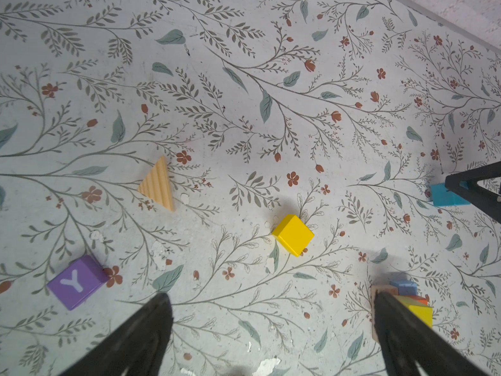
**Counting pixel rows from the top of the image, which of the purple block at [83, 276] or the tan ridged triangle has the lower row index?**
the tan ridged triangle

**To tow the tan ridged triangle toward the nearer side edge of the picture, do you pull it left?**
yes

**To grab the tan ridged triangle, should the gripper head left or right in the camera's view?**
left

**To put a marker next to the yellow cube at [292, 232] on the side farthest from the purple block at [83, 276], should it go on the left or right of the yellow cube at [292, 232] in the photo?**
right

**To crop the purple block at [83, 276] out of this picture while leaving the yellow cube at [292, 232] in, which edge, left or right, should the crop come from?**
left

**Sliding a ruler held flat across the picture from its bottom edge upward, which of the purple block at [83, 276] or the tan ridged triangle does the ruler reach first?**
the purple block

